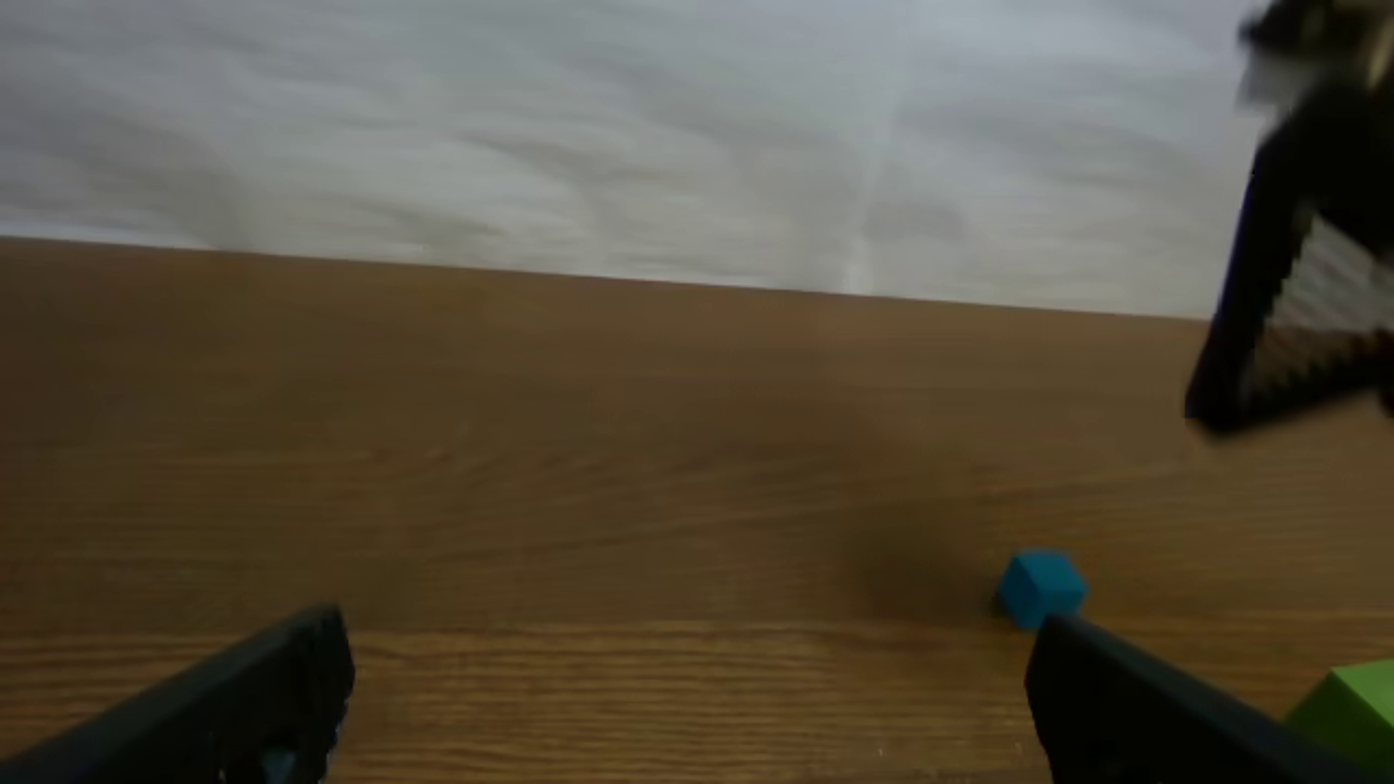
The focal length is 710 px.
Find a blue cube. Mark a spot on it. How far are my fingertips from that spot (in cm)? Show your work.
Where the fingertips would meet: at (683, 654), depth: about 9.6 cm
Blue cube: at (1042, 589), depth: about 33.4 cm
Ahead = object depth - fingertip depth = 33.4 - 9.6 = 23.8 cm
Right of the fingertips: about 17.2 cm
Down from the fingertips: about 5.7 cm
Distance = sqrt(ahead^2 + right^2 + down^2) = sqrt(23.8^2 + 17.2^2 + 5.7^2) = 29.9 cm
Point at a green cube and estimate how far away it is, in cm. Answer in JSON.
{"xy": [1342, 717], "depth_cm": 22.0}
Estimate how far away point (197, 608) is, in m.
0.29
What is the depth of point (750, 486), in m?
0.41
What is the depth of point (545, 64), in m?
0.54
